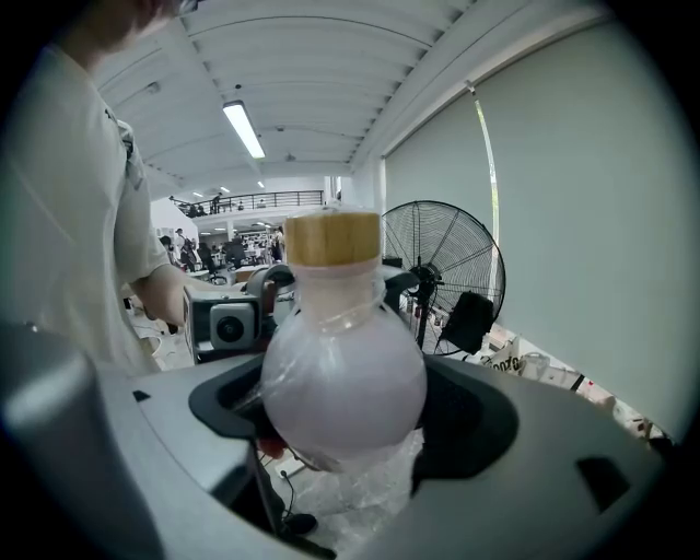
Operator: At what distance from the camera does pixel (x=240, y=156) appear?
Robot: Approximately 7.1 ft
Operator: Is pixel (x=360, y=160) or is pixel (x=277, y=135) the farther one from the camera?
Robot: Pixel (x=360, y=160)
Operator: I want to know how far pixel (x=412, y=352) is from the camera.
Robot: Approximately 0.2 ft
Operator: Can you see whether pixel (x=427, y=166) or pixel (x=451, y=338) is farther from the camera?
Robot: Pixel (x=427, y=166)
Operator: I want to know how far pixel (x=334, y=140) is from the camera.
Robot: Approximately 7.3 ft
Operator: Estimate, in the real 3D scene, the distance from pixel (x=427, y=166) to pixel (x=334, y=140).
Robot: Approximately 5.4 ft
